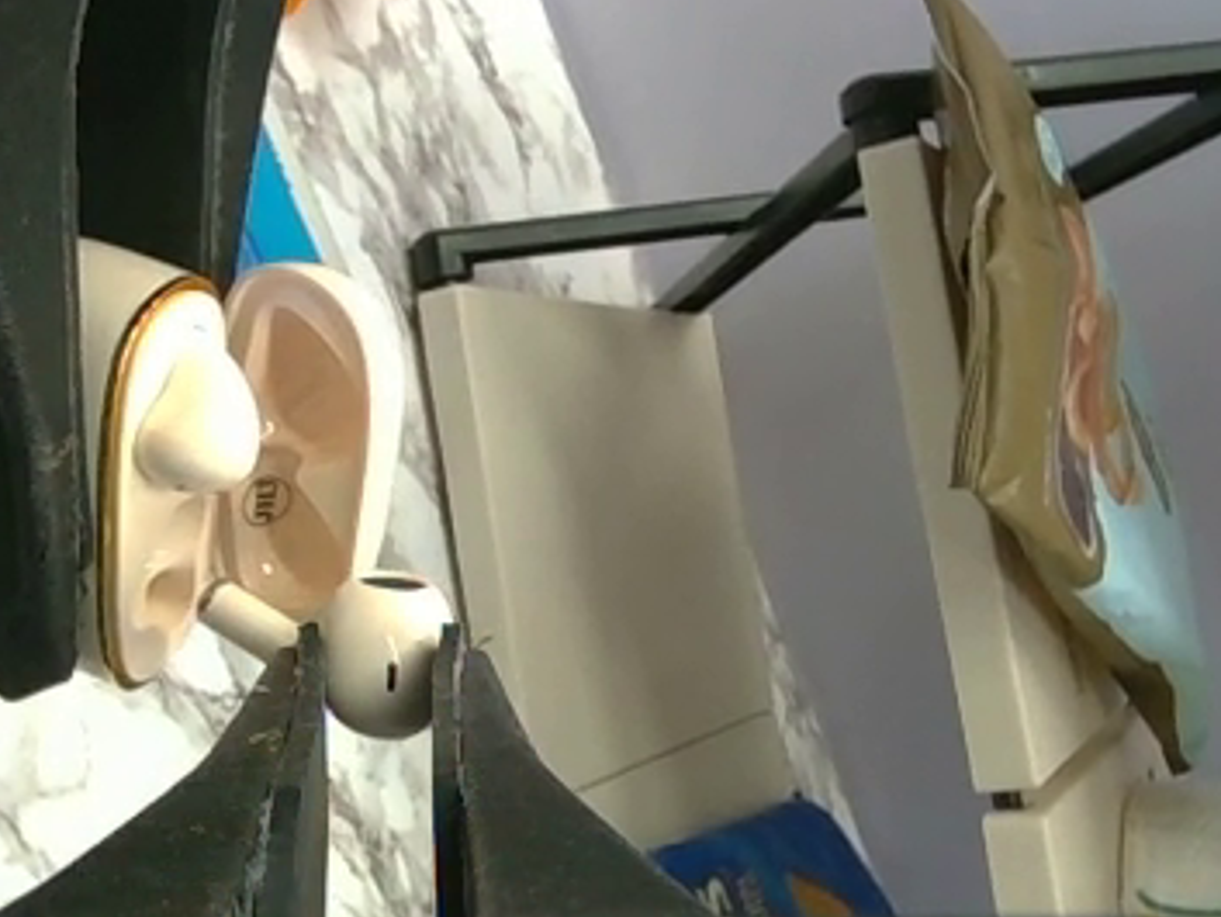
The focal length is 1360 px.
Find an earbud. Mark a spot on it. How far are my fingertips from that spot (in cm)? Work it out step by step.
Where the fingertips would meet: at (386, 671), depth ≈ 14.9 cm
Earbud: at (198, 441), depth ≈ 14.2 cm
Ahead = object depth − fingertip depth = 14.2 − 14.9 = -0.7 cm
Right of the fingertips ≈ -1.9 cm
Down from the fingertips ≈ -2.5 cm
Straight-line distance = √(ahead² + right² + down²) = √((-0.7)² + (-1.9)² + (-2.5)²) = 3.2 cm
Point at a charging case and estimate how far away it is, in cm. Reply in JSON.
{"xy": [313, 344], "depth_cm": 15.3}
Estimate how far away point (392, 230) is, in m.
0.61
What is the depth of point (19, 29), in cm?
10.4
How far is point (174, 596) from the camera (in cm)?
16.4
